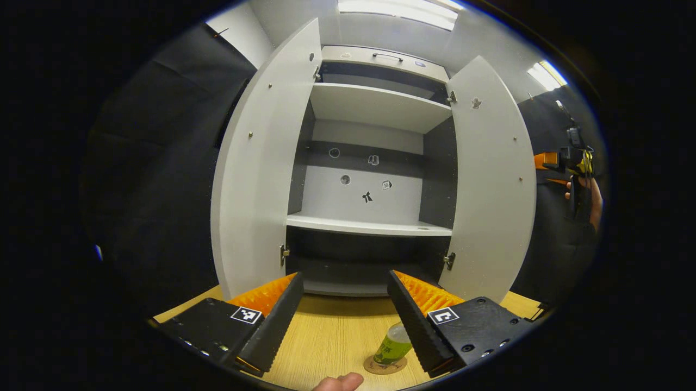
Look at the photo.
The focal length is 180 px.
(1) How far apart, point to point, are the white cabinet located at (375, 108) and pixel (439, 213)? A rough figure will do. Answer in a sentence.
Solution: Measured in 3D, the distance from the white cabinet located at (375, 108) to pixel (439, 213) is 47 centimeters.
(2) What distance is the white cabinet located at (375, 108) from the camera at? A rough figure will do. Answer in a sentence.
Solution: The image puts the white cabinet located at (375, 108) at a depth of 53 centimeters.
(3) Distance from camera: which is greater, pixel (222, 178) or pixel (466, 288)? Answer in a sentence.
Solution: Between pixel (466, 288) and pixel (222, 178), the one that lies farther from the camera is pixel (466, 288).
